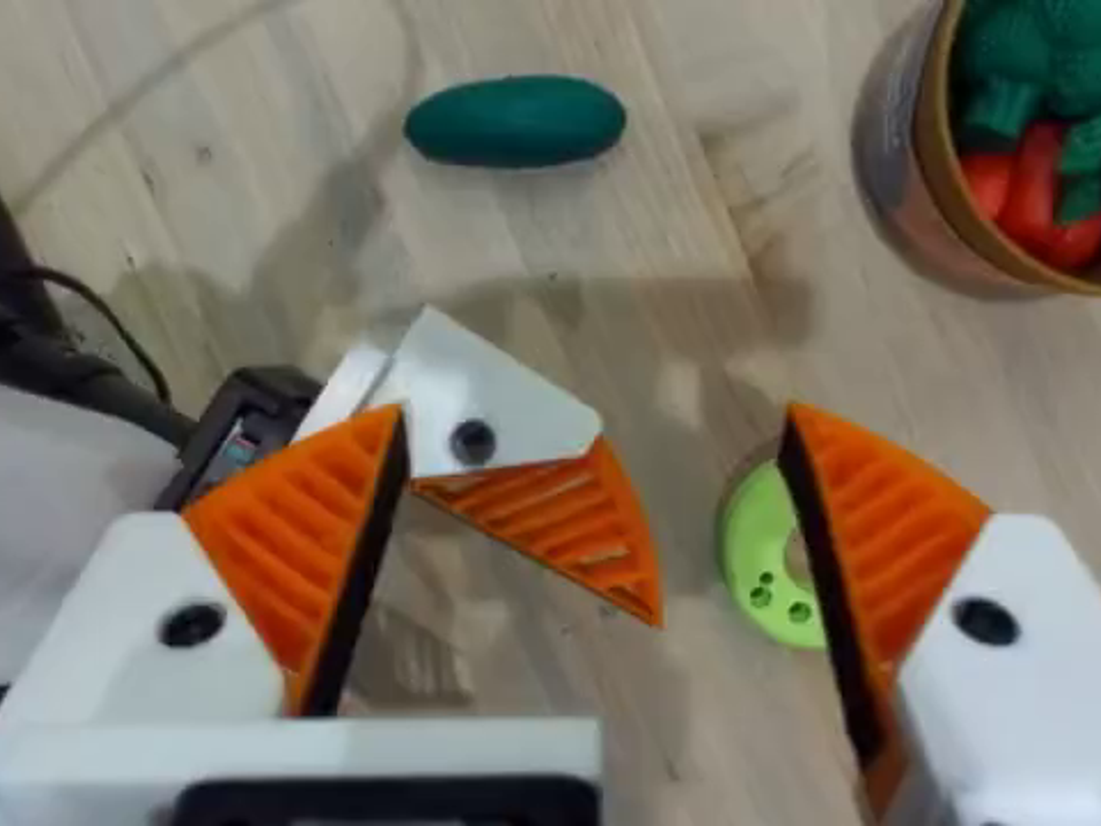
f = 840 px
### How wide does the hand have to open to take the dark green vegetable?
A: 25 mm B: 35 mm C: 50 mm D: 17 mm
B: 35 mm

### Say which is nearer to the lens: the black holder or the bucket.
A: the bucket B: the black holder
B: the black holder

### Determine the length of the dark green vegetable.
A: 90 mm B: 144 mm C: 366 mm D: 230 mm
A: 90 mm

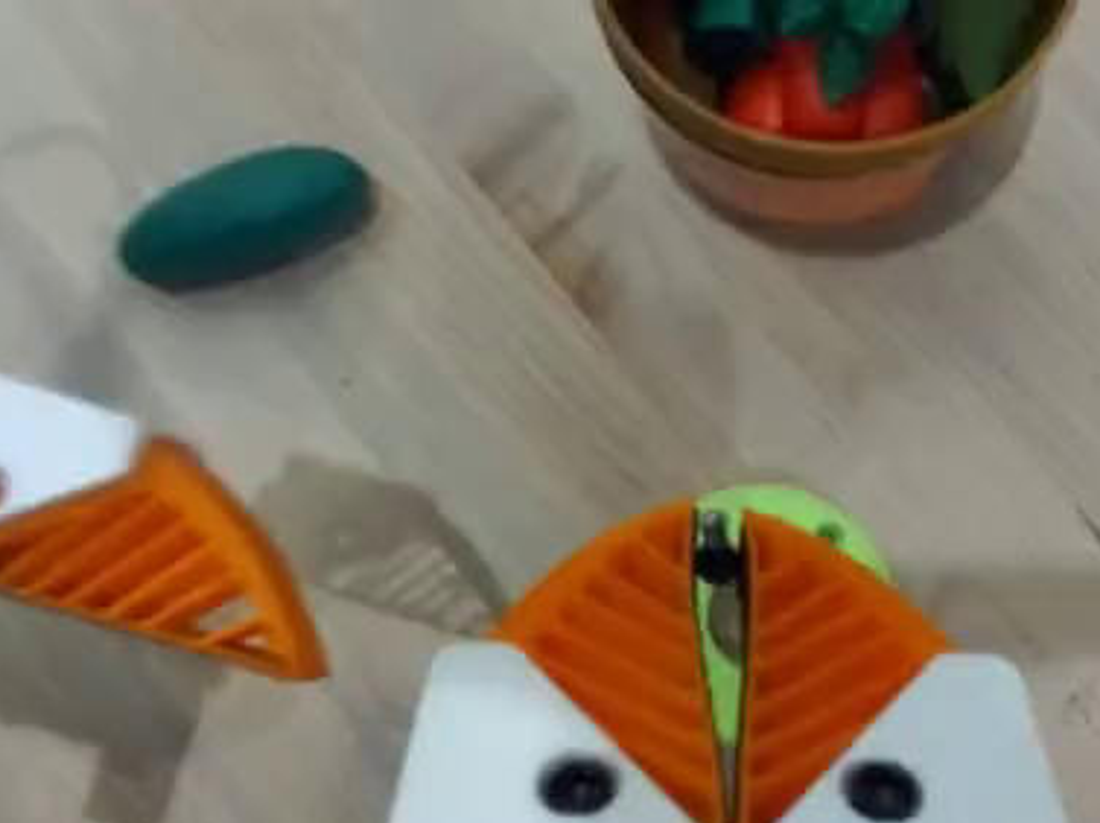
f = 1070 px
### Determine the length of the dark green oblong vegetable.
A: 25 mm B: 47 mm C: 90 mm D: 171 mm
C: 90 mm

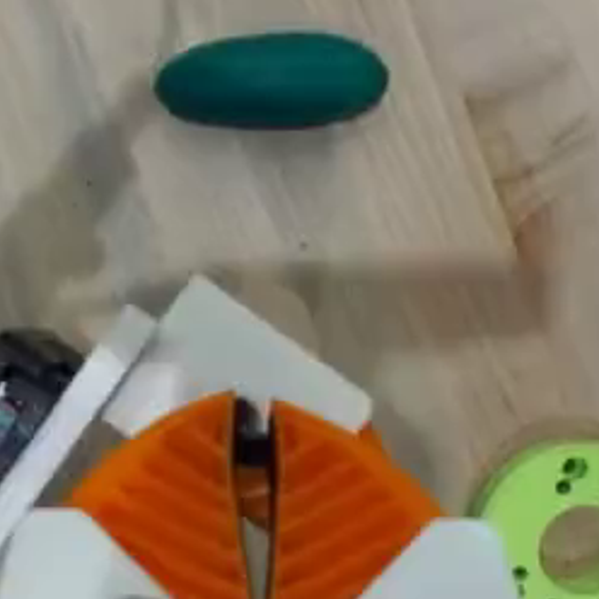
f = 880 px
### Determine the length of the green vegetable.
A: 48 mm B: 91 mm
B: 91 mm

